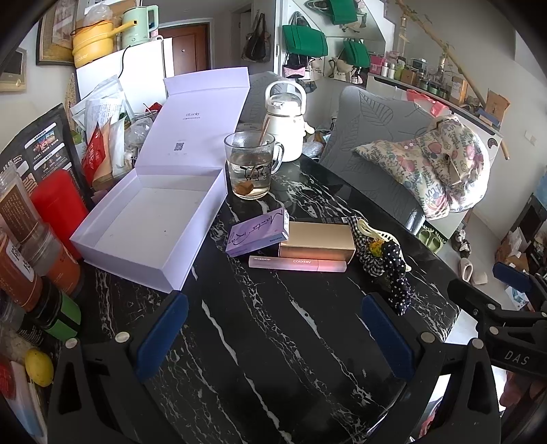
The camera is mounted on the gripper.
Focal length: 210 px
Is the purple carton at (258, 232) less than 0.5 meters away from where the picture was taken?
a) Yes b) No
a)
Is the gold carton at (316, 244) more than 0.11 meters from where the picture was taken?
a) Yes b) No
a)
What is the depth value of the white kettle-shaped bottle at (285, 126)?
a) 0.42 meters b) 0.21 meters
a)
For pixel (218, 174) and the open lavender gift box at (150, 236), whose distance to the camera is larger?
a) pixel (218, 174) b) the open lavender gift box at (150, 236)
a)
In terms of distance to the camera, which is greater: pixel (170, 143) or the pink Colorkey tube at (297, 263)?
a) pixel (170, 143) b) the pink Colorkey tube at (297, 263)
a)
